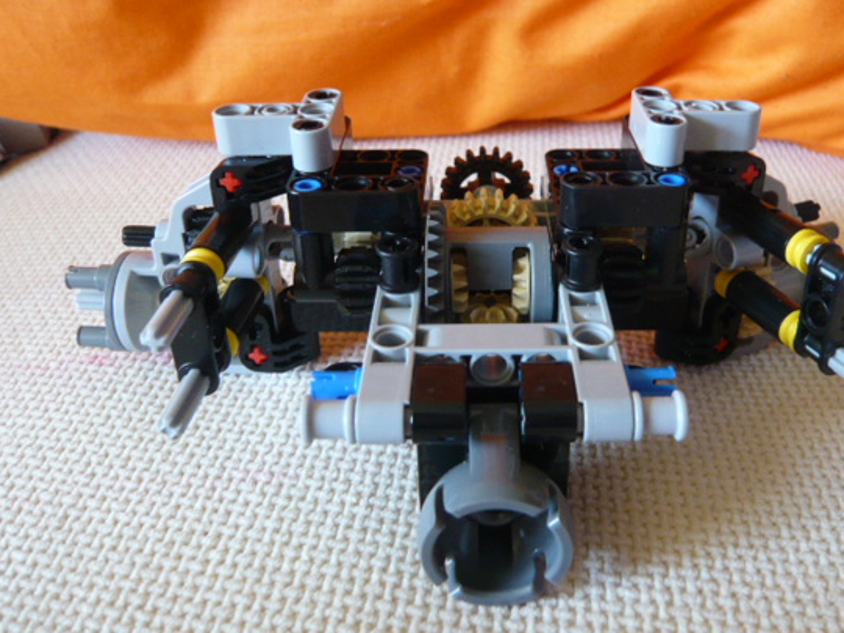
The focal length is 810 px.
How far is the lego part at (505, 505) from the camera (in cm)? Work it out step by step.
Opposite edges: (495, 405), (495, 605)
Real size ≈ 3.0 cm
Apparent size = 605 − 405 = 200 px
Distance from the camera = focal length × real size / apparent size = 810 × 3.0 / 200 = 12.2 cm
